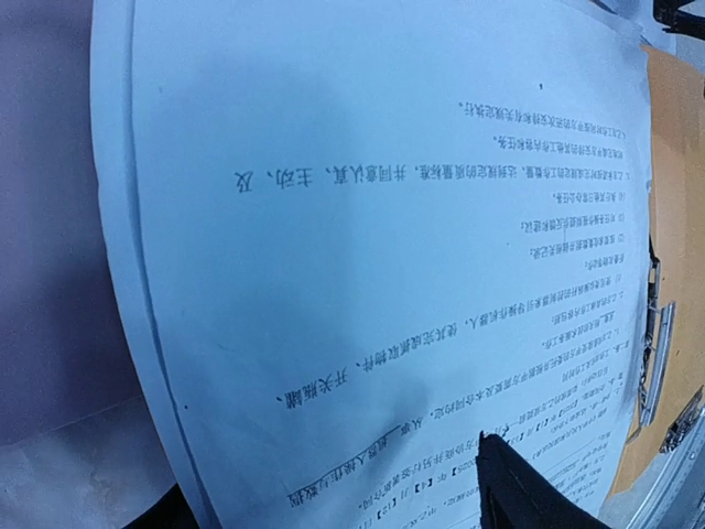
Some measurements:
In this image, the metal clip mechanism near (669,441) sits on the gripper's right.
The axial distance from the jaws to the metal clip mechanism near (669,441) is 79mm.
